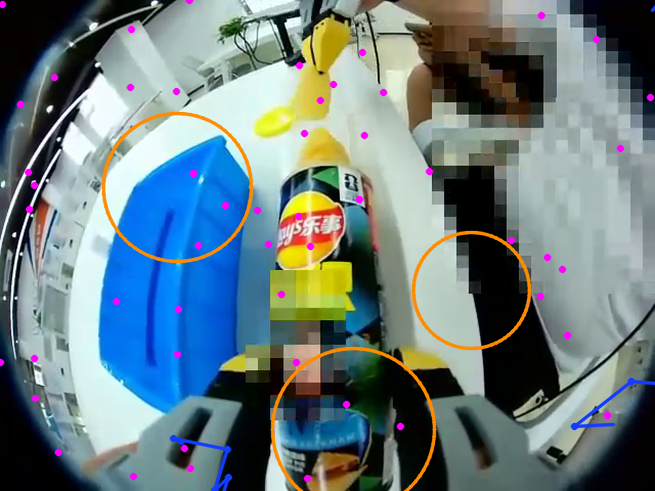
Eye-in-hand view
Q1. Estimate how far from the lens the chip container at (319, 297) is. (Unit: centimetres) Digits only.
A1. 9.6

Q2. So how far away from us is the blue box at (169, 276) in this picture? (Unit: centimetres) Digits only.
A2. 20.0

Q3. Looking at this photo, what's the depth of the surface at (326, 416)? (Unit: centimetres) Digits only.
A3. 7.2

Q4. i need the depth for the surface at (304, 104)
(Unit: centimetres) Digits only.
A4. 15.9

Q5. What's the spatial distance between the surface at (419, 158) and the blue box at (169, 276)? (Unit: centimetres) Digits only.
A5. 31.1

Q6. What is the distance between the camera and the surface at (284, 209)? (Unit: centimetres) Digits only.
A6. 12.5

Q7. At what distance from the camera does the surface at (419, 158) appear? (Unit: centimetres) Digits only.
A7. 19.8

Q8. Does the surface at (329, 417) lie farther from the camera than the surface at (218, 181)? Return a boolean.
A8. false

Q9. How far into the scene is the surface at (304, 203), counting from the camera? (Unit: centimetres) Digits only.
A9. 11.6

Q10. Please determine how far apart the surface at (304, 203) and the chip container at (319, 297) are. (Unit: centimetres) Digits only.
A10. 5.2

